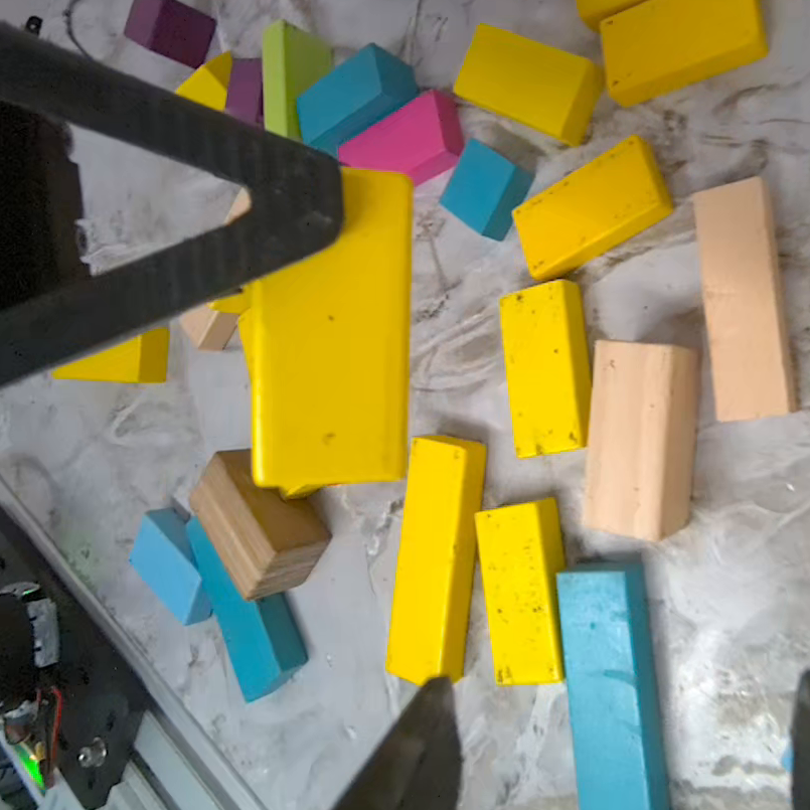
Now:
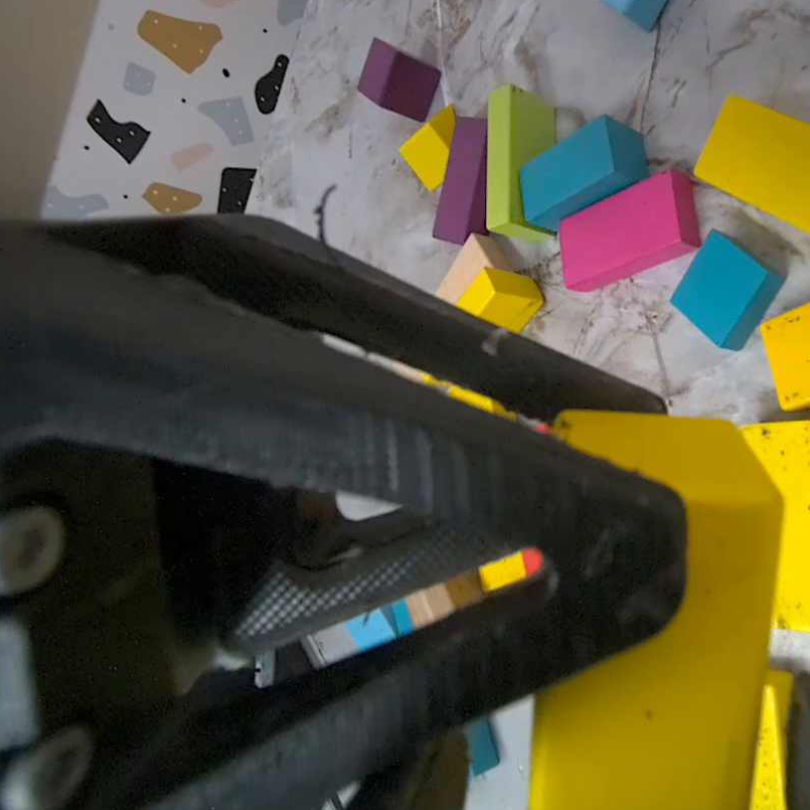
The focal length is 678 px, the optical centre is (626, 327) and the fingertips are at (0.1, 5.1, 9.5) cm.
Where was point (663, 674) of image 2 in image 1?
[338, 287]
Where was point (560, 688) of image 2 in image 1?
[266, 289]
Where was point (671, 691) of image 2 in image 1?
[345, 300]
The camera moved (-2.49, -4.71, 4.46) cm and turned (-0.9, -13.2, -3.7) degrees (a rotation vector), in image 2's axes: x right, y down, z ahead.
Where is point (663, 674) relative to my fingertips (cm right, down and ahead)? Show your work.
Match in image 1: (338, 287)
Lens distortion: small
With the camera's turn undone = (338, 287) rotated by (0.9, 13.2, 3.7) degrees = (512, 267)
Disparity in y = 267 − 674 = -407 px
Pixels from centre = 267 − 327 = -60 px
Depth = (focal length × move down − pixels from centre × move ahead) ÷ disparity = (678 × (-4.71) − (-60) × 4.46) ÷ (-407) = (-3193.38 − (-267.6)) ÷ (-407) = -2925.78 ÷ (-407) = 7.2 cm
Right of the camera ≈ 0.4 cm
Down from the camera ≈ 3.4 cm
Offset = (right, down, depth) − fingertips = (0.4, 3.4, 7.2) − (0.1, 5.1, 9.5) = (0.3, -1.7, -2.3) cm
Between the fingers? no
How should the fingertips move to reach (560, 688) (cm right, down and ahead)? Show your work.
Match in image 1: (266, 289)
Lens distortion: small
With the camera's turn undone = (266, 289) rotated by (0.9, 13.2, 3.7) degrees = (450, 266)
Disparity in y = 266 − 688 = -422 px
Pixels from centre = 266 − 327 = -61 px
Depth = (focal length × move down − pixels from centre × move ahead) ÷ disparity = (678 × (-4.71) − (-61) × 4.46) ÷ (-422) = (-3193.38 − (-272.06)) ÷ (-422) = -2921.32 ÷ (-422) = 6.9 cm
Right of the camera ≈ -0.7 cm
Down from the camera ≈ 3.4 cm
Offset = (right, down, depth) − fingertips = (-0.7, 3.4, 6.9) − (0.1, 5.1, 9.5) = (-0.8, -1.7, -2.6) cm
Between the fingers? no
